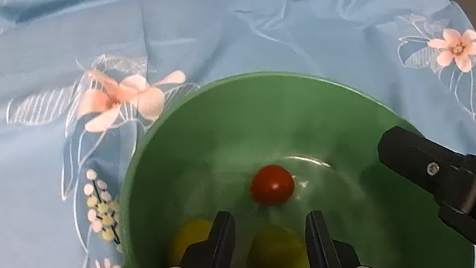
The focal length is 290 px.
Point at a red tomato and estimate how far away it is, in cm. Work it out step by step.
Position in the image: (272, 186)
Edges: (251, 184), (293, 184)
Size in pixels = 293 - 251 = 42 px
Real size: about 3.1 cm
Distance = focal length * real size / size in pixels = 290 * 3.1 / 42 = 21.4 cm
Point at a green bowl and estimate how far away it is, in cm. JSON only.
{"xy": [194, 164], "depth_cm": 19.5}
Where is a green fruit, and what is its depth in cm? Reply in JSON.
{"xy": [277, 252], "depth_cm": 16.5}
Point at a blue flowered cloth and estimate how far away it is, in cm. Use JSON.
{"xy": [35, 80], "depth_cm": 23.5}
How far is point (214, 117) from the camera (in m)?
0.191
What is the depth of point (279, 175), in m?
0.210
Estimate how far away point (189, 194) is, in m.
0.193
